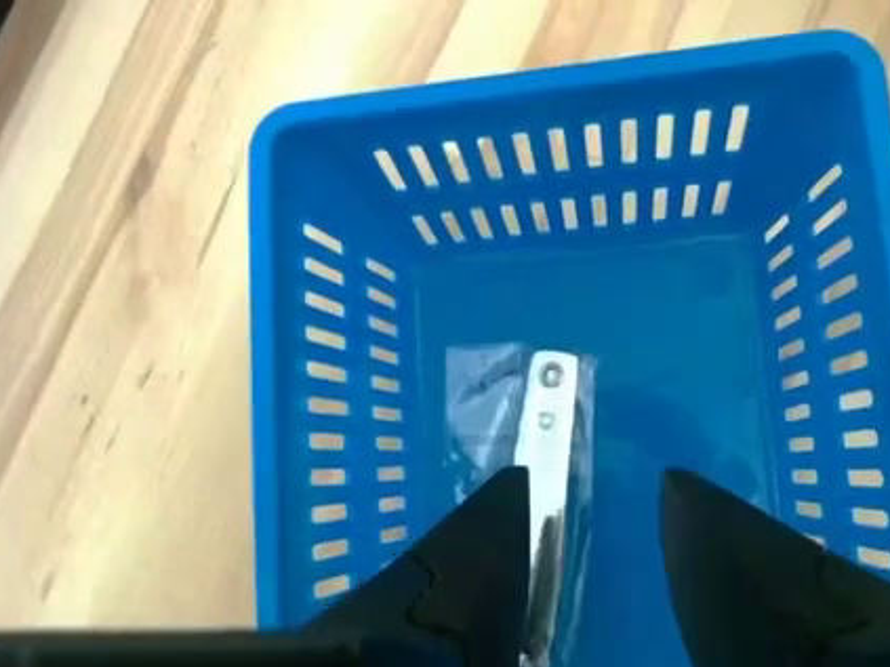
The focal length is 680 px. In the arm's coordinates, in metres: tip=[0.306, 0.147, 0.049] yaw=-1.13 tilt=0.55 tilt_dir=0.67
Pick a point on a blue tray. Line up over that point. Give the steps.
Blue tray: pixel (573, 106)
Going straight down, the gripper lands at: (611, 508)
Offset right in the picture ~ -0.003 m
Offset up in the picture ~ 0.070 m
Picture right, in the arm's axes = (cos(yaw), sin(yaw)) = (cos(-1.13), sin(-1.13)) = (0.427, -0.904)
Picture up, in the arm's axes = (-sin(yaw), cos(yaw)) = (0.904, 0.427)
Move = offset right * picture right + offset up * picture up = -0.003 * (0.427, -0.904) + 0.070 * (0.904, 0.427) = (0.062, 0.033) m
New position = tip + move = (0.306, 0.147) + (0.062, 0.033) = (0.368, 0.180) m
Distance to move = sqrt(0.062**2 + 0.033**2) = 0.070 m
Lined up before moving (within 0.02 m)? 0.070 >= 0.02, so no
